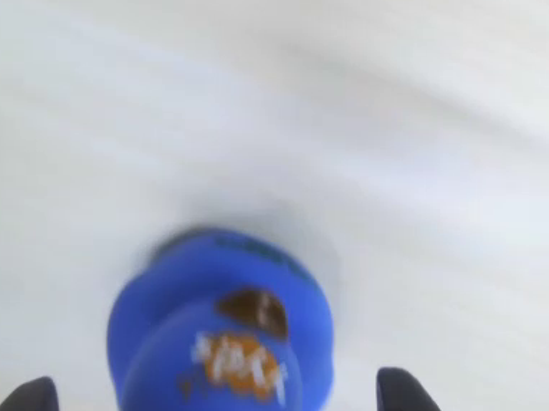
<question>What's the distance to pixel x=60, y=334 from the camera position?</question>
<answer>Around 14.8cm</answer>
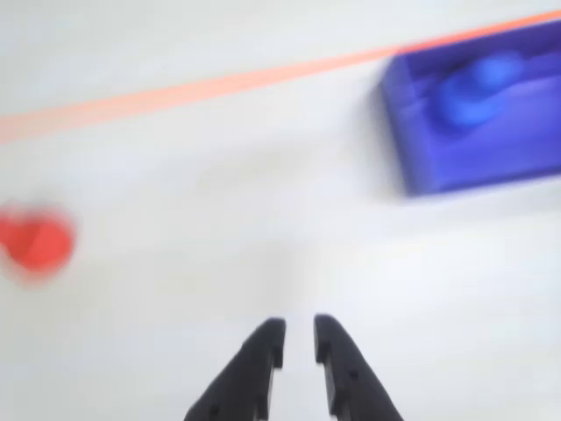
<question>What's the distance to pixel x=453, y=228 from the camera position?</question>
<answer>Around 25.8cm</answer>
